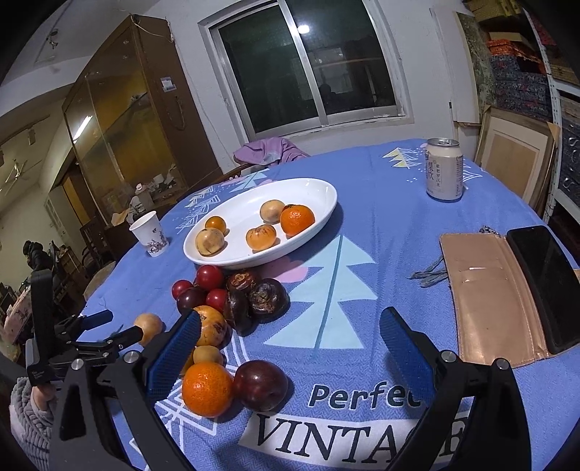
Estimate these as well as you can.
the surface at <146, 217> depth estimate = 17.1 in
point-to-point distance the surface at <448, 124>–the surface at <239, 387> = 64.0 in
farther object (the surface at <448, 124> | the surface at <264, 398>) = the surface at <448, 124>
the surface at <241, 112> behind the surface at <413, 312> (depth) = 47.5 in
